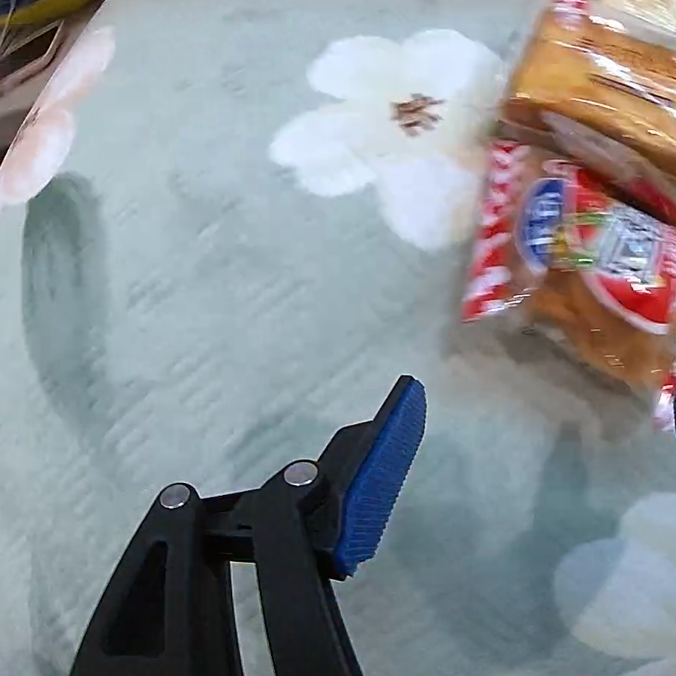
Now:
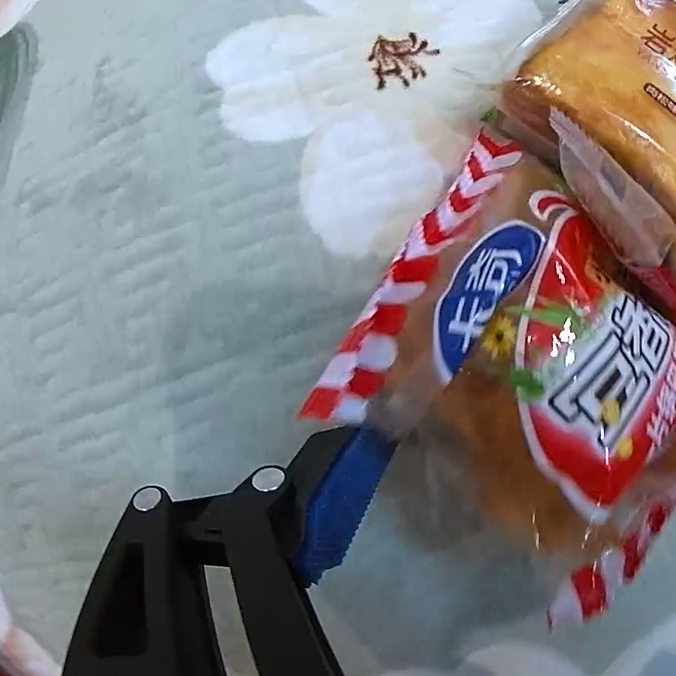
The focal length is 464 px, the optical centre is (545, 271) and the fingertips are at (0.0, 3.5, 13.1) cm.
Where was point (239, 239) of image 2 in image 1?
[352, 262]
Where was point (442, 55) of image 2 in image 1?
[443, 103]
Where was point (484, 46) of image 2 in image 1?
[470, 88]
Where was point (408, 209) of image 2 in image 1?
[464, 206]
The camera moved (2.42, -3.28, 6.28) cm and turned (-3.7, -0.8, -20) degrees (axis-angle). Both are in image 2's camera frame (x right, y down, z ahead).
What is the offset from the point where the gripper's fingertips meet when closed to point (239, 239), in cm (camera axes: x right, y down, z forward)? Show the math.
Same point in image 1: (352, 262)
Lens distortion: too large to triangulate
Estimated depth ≈ 12.0 cm
Right of the camera ≈ -9.4 cm
Down from the camera ≈ -1.0 cm
From the fingertips = (right, down, depth) − fingertips = (-9.4, -1.0, 12.0) − (0.0, 3.5, 13.1) = (-9.4, -4.5, -1.1) cm
Between the fingers? no
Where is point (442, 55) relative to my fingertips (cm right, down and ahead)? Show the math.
Same point in image 1: (443, 103)
Lens distortion: too large to triangulate
Estimated depth ≈ 15.8 cm
Right of the camera ≈ -3.9 cm
Down from the camera ≈ -8.1 cm
From the fingertips = (right, down, depth) − fingertips = (-3.9, -8.1, 15.8) − (0.0, 3.5, 13.1) = (-3.9, -11.6, 2.7) cm
Between the fingers? no
